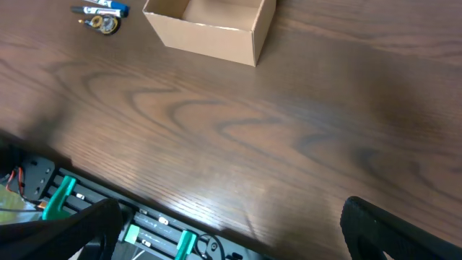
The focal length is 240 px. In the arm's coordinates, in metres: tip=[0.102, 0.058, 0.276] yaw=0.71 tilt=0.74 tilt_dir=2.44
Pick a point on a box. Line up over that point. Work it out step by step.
Box: at (215, 28)
Where the gripper would land: (256, 205)
Gap right in the picture ~ -0.051 m
Gap up in the picture ~ 0.257 m
Picture right, in the arm's axes = (cos(yaw), sin(yaw)) = (cos(0.71), sin(0.71)) = (0.758, 0.652)
Picture up, in the arm's axes = (-sin(yaw), cos(yaw)) = (-0.652, 0.758)
Move = gap right * picture right + gap up * picture up = -0.051 * (0.758, 0.652) + 0.257 * (-0.652, 0.758) = (-0.206, 0.162) m
New position = tip + move = (0.102, 0.058) + (-0.206, 0.162) = (-0.104, 0.220) m
Distance to move = sqrt((-0.206)**2 + 0.162**2) = 0.262 m
Already lined up (within 0.02 m)? 0.262 >= 0.02, so no
